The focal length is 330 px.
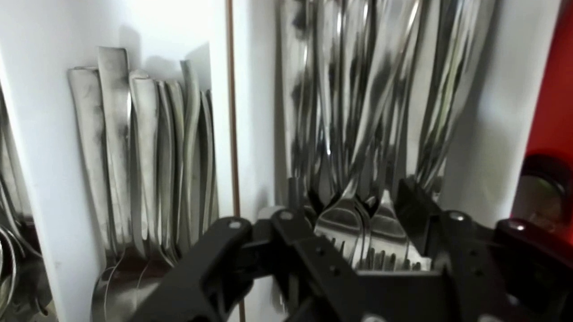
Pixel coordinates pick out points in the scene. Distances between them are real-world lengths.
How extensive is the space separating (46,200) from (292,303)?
0.17 meters

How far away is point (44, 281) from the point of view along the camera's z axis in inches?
9.34

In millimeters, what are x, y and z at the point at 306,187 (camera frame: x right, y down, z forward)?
(10, 14, 188)

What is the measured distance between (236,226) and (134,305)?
0.15m

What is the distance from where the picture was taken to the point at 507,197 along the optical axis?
144 mm

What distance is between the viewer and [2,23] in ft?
0.55

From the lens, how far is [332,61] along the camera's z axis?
0.17 m

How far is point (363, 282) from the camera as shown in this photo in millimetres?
83

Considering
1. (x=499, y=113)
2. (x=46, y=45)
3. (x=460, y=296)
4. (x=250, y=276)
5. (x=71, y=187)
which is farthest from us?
(x=71, y=187)

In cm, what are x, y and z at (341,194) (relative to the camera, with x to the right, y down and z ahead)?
(3.0, 1.8, 18.7)

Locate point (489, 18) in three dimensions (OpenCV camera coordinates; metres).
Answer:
(0.091, -0.065, 0.149)

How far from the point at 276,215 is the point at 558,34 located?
0.14m

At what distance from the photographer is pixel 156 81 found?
196mm

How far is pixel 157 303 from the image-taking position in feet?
0.27

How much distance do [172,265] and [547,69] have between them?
23.2 centimetres

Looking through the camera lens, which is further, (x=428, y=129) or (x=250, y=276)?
(x=428, y=129)

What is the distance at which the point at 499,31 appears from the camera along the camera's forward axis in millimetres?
149

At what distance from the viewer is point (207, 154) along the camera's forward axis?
0.655 feet

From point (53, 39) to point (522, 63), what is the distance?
0.24 m

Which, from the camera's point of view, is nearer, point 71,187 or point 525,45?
point 525,45

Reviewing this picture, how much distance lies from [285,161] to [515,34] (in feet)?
0.40

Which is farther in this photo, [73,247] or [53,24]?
[73,247]

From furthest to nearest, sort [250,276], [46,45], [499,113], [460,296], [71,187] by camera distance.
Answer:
1. [71,187]
2. [46,45]
3. [499,113]
4. [250,276]
5. [460,296]
